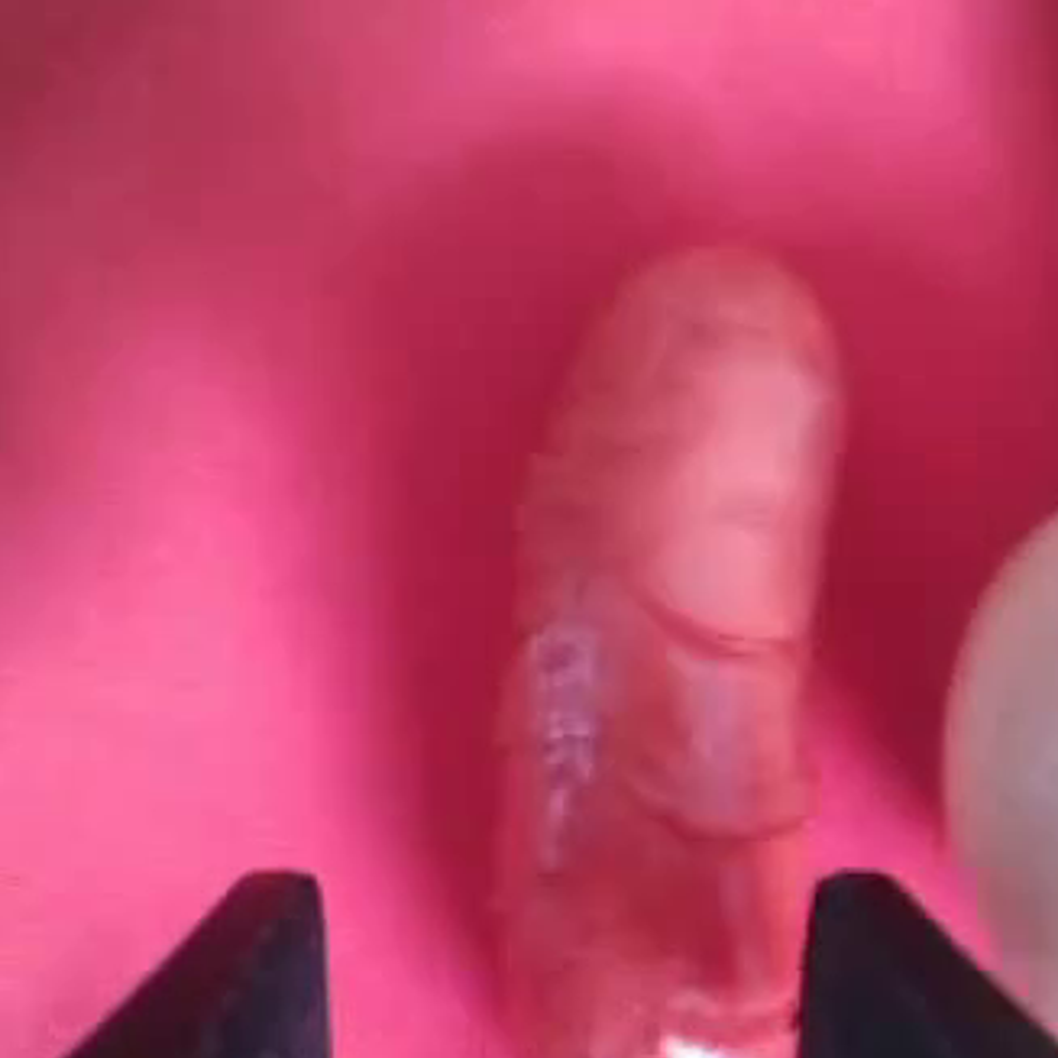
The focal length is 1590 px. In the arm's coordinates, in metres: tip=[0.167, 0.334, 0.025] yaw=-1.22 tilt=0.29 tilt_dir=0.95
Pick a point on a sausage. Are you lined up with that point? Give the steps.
Sausage: pixel (664, 642)
Going straight down, the gripper lands at: (605, 914)
Error right in the image ≈ 0.004 m
Error up in the image ≈ 0.024 m
Image right, in the arm's axes = (cos(yaw), sin(yaw)) = (cos(-1.22), sin(-1.22)) = (0.344, -0.939)
Image up, in the arm's axes = (-sin(yaw), cos(yaw)) = (0.939, 0.344)
Move = error right × image right + error up × image up = 0.004 × (0.344, -0.939) + 0.024 × (0.939, 0.344) = (0.024, 0.004) m
Target = tip + move = (0.167, 0.334) + (0.024, 0.004) = (0.191, 0.338) m
Distance to move = √(0.024² + 0.004²) = 0.024 m
Lined up (within 0.02 m)? 0.024 ≥ 0.02, so no
